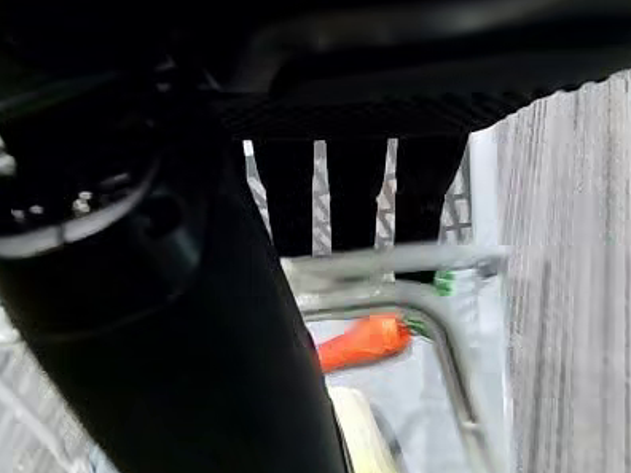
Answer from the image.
(1) closer one? the surface at (515, 8) / the surface at (577, 174)
Solution: The surface at (515, 8)
(2) Find the distance between the surface at (423, 121) and the surface at (515, 8). (Unit: inches) Roughly is fine.
Solution: 1 in
(3) Work out how far the surface at (585, 128) is from the camera's viewpoint. (Unit: inches) Roughly is fine.
Solution: 30 in
(4) what depth is the surface at (603, 437) at
(Unit: inches) Roughly is fine.
Solution: 20 in
(5) What is the depth separation between the surface at (270, 344) and the surface at (614, 306), the farther of the two, in inches? Roughly is fine.
Solution: 21 in
(6) depth from camera for the surface at (423, 121)
(Unit: inches) Roughly is fine.
Solution: 3 in
(7) Measure the straight-line distance from the surface at (585, 128) to the surface at (270, 344). (Unit: inches) Roughly is fine.
Solution: 33 in
(8) how far the surface at (614, 306) from the surface at (577, 174)
(Unit: inches) Roughly is fine.
Solution: 9 in
